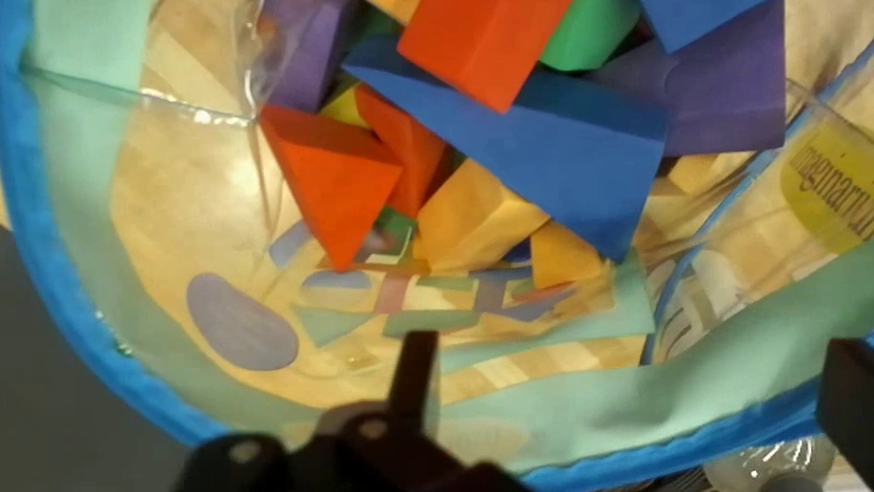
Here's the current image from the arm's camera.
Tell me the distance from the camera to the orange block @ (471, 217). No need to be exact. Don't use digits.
Thirty-five centimetres

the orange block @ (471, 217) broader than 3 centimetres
Yes

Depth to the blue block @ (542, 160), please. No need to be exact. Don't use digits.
Thirty-one centimetres

